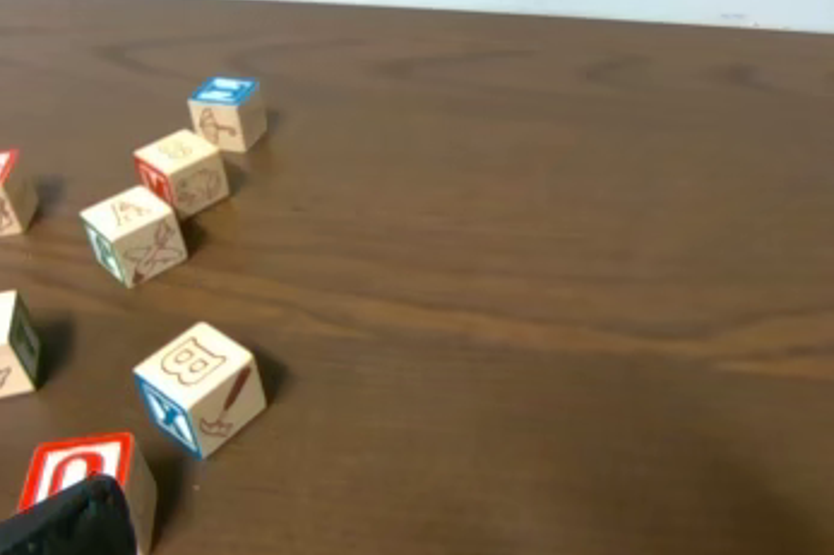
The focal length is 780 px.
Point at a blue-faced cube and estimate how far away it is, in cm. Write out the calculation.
Location: (229, 116)
Endpoints: (191, 114), (265, 114)
Size in pixels = 265 - 191 = 74 px
Physical size ~ 3.8 cm
Depth = focal length * physical size / size in pixels = 780 * 3.8 / 74 = 40.1 cm
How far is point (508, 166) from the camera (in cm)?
42.4
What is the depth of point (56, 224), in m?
0.38
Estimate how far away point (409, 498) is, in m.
0.27
